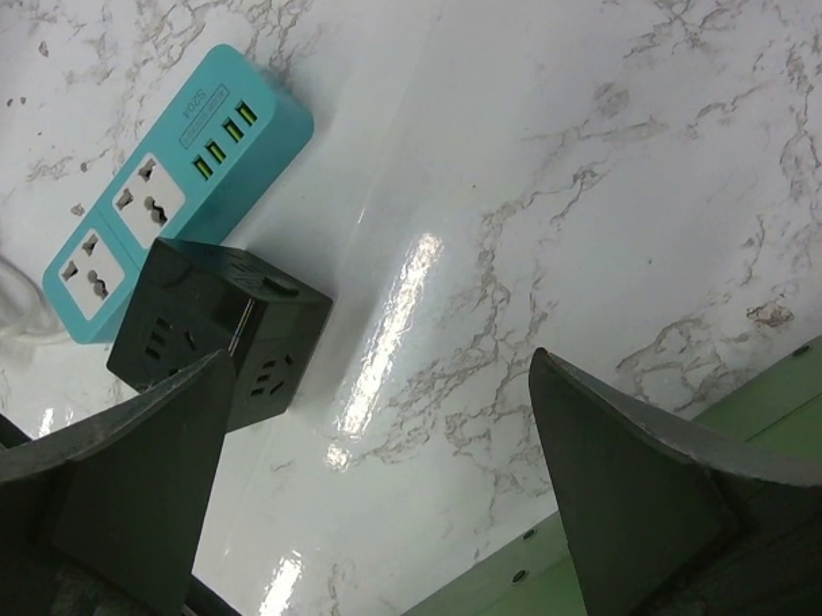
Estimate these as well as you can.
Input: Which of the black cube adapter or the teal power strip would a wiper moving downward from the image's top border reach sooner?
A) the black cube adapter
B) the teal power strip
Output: B)
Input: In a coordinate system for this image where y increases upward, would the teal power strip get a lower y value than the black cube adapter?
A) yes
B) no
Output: B)
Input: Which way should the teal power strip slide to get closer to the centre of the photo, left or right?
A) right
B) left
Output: A)
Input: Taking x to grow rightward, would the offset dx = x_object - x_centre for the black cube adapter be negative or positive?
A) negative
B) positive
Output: A)
